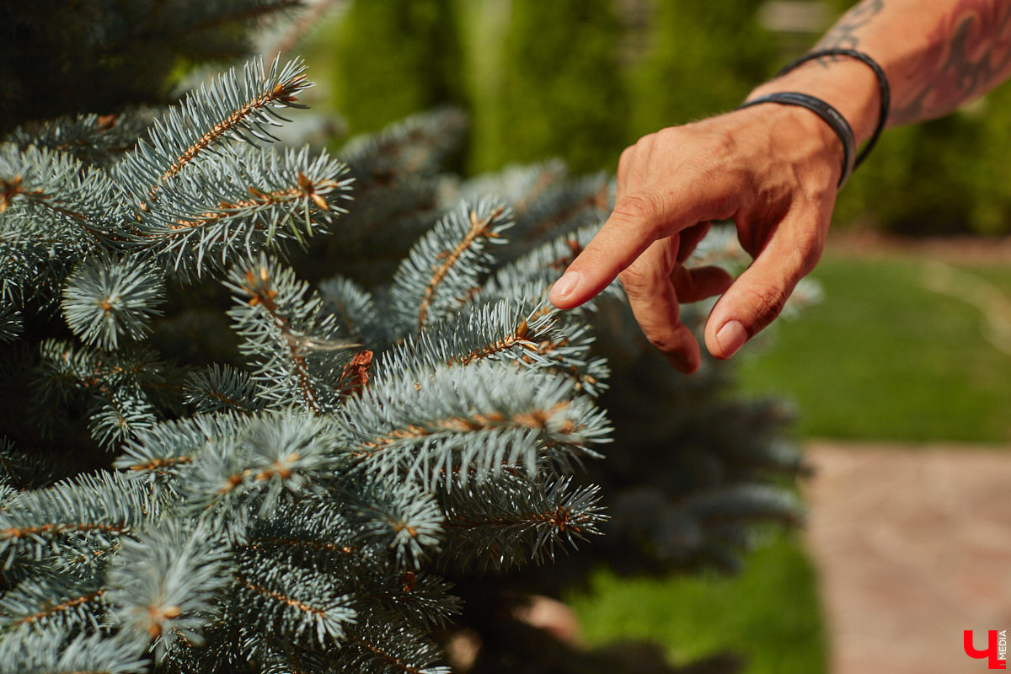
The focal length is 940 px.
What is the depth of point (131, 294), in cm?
32.0
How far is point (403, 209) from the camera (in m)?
0.506
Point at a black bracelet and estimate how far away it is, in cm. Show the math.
Position in the image: (879, 84)
Edges: (821, 50), (885, 123)
Span in the image = sqrt((885 - 821)^2 + (123 - 50)^2) = 97 px
True span: about 5.0 cm
Distance from the camera = focal length * true span / span in the image = 940 * 5.0 / 97 = 48.5 cm
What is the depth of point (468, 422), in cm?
28.8
